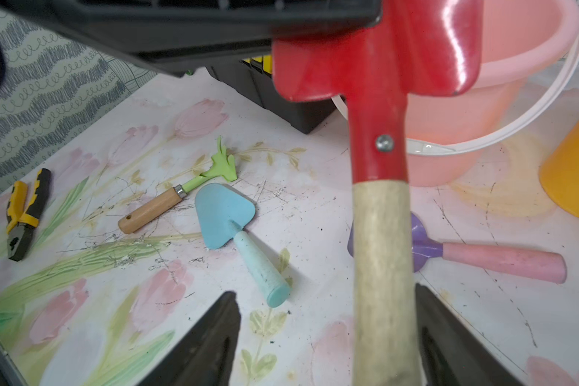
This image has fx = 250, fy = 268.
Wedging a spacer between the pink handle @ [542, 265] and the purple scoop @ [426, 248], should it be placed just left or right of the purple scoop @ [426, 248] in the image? right
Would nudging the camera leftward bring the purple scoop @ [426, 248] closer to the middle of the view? no
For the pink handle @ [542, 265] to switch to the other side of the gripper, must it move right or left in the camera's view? left
